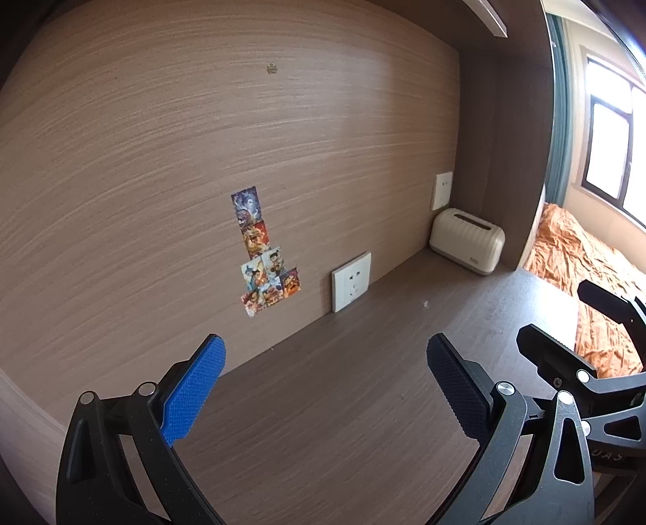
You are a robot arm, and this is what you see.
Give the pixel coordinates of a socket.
(351, 281)
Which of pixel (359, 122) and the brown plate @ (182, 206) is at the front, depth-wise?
I can't answer that: there isn't a brown plate in the photo.
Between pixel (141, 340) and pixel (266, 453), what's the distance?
Approx. 20.0 centimetres
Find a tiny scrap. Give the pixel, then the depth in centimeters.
(425, 302), 43.4 centimetres
